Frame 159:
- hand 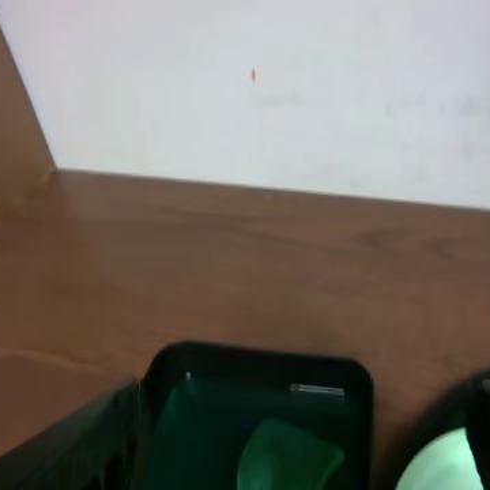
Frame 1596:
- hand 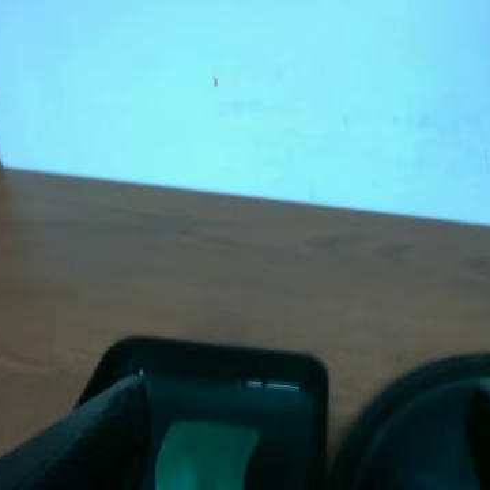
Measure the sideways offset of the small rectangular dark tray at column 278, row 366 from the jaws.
Left 2.7 centimetres.

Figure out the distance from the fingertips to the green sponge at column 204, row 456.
About 25.2 centimetres.

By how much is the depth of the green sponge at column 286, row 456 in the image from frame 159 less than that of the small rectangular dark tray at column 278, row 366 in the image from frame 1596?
7.0 centimetres.

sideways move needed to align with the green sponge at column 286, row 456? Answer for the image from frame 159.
Left 1.6 centimetres.

